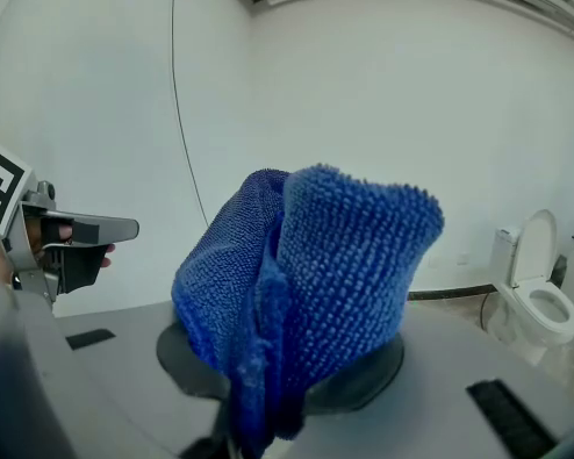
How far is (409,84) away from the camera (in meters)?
0.78

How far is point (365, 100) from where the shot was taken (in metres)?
0.92

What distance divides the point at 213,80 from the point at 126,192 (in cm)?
74.8

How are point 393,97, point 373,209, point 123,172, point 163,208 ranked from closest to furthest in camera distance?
point 373,209 < point 123,172 < point 163,208 < point 393,97

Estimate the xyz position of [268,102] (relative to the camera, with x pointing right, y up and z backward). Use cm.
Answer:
(-13.8, 96.7, -112.6)

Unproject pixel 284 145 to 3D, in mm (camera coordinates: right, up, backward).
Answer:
(-21, 622, -1208)

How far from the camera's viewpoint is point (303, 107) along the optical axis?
106.6cm

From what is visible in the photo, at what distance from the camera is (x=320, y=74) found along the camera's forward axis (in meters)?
0.94

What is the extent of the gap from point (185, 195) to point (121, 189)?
0.889 feet

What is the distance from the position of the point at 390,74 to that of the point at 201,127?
4.117 ft

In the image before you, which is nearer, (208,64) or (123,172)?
(123,172)

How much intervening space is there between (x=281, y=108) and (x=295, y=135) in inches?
9.53

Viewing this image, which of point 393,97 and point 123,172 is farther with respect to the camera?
point 393,97

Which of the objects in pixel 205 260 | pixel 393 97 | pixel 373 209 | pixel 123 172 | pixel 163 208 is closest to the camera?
pixel 373 209

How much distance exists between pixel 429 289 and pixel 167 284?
67.72 inches

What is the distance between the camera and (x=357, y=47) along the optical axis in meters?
0.79

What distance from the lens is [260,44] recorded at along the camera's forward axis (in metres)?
0.96

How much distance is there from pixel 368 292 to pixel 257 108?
1.50 meters

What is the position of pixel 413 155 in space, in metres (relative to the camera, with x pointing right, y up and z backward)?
(0.841, 0.460, -0.945)

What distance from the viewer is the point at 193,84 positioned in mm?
581

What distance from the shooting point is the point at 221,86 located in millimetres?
766

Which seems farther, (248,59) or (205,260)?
(248,59)

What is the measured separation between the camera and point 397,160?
99.2cm
